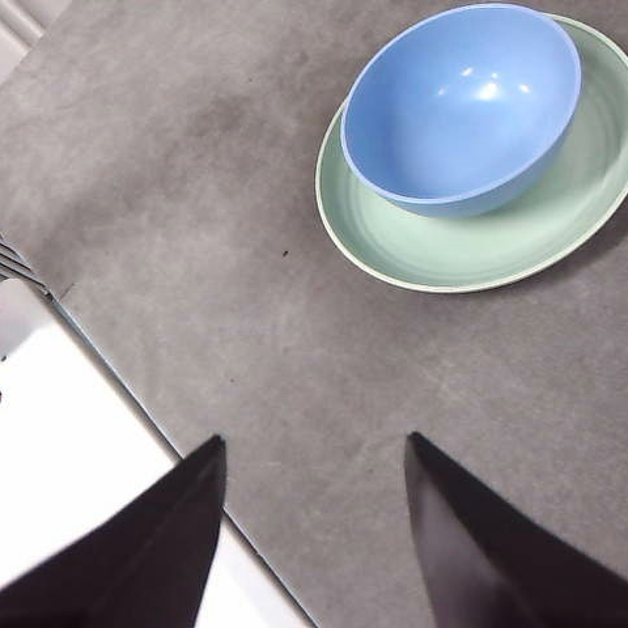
The distance from the camera to the bowl at 459,110 is 39.3 centimeters.
Along its own axes, the gripper should go toward the bowl at 459,110 by 9.8 centimeters to the right and 5.5 centimeters up.
